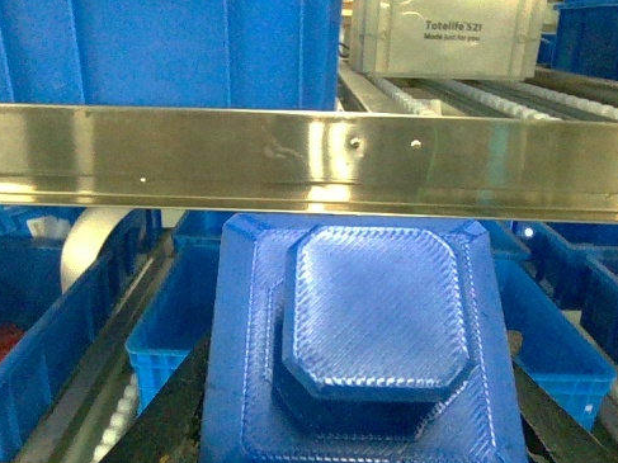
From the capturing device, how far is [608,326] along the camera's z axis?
110.2 centimetres

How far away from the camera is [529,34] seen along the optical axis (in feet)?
3.574

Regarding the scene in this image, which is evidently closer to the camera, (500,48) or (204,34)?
(204,34)

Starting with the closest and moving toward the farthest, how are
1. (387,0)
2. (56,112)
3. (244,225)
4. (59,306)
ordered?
(244,225) → (56,112) → (59,306) → (387,0)

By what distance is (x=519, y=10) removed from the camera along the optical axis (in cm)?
107.2

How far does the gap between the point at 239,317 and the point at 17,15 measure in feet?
1.622

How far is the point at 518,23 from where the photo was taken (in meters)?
1.081

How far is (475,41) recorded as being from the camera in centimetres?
109.5

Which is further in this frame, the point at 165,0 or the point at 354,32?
the point at 354,32

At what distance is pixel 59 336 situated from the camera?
0.899 m

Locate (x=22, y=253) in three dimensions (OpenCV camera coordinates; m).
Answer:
(-0.640, 0.048, 1.133)

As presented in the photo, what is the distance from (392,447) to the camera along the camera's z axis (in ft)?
0.205

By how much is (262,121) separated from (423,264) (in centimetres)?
35.1

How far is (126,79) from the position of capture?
46.9 cm

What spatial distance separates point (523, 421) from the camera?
0.079 meters

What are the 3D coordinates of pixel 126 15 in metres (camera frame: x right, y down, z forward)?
(-0.160, -0.190, 0.447)

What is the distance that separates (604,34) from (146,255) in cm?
124.9

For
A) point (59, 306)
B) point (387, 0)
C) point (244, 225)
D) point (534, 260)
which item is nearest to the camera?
point (244, 225)

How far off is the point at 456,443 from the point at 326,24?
17.54 inches

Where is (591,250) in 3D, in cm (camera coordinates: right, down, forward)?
(64.6, 4.4, 117.7)

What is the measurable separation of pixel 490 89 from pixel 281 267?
1.172 metres

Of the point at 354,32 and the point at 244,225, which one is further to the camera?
the point at 354,32

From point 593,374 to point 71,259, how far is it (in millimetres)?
1001
